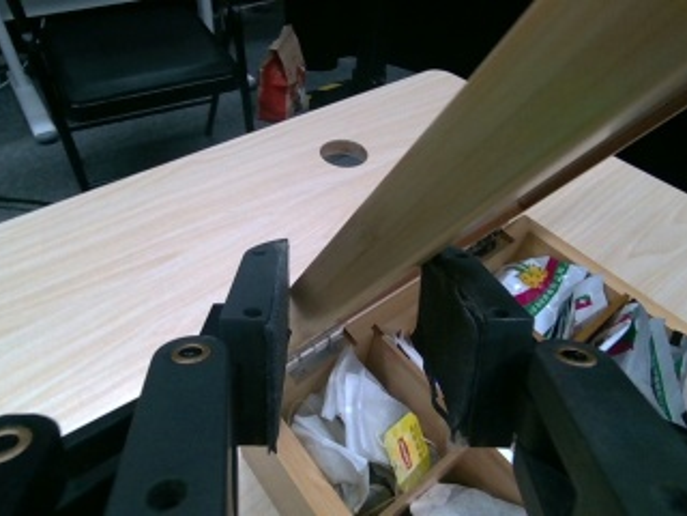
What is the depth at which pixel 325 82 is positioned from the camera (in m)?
1.769

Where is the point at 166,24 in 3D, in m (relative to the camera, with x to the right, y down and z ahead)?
(-0.450, -0.591, 1.151)

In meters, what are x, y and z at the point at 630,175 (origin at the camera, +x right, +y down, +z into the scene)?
(0.300, -0.087, 0.504)

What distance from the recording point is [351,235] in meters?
0.090

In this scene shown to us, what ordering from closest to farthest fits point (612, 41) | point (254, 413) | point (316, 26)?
point (612, 41) < point (254, 413) < point (316, 26)

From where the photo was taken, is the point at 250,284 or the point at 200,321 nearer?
the point at 250,284

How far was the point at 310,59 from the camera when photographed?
64.46 inches

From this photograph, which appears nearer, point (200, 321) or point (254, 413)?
point (254, 413)

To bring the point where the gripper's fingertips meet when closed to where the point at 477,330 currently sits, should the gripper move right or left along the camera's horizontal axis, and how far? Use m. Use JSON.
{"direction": "right", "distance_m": 0.018}

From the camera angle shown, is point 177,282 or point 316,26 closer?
point 177,282

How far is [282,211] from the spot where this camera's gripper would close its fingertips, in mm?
310

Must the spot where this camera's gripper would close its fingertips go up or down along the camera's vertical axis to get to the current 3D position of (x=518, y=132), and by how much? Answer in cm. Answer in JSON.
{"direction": "up", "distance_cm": 2.2}

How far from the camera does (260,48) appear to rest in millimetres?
1957

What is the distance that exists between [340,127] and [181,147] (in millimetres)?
1165

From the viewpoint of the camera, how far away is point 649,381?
24.0 centimetres

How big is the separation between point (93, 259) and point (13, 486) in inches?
13.69

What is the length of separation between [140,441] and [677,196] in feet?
1.856

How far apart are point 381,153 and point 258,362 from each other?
438 millimetres

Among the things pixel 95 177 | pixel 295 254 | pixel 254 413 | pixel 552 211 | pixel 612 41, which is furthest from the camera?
pixel 95 177

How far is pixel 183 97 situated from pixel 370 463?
1003 millimetres

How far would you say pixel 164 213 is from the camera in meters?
0.397

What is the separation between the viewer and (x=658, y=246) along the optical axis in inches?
16.90

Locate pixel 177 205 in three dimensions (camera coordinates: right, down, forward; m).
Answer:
(-0.149, -0.047, 0.407)

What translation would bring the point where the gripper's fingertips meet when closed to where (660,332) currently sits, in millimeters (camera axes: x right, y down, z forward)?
(168, 33, 146)

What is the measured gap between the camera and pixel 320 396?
233 mm

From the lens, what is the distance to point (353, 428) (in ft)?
0.681

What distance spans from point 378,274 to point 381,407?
155 millimetres
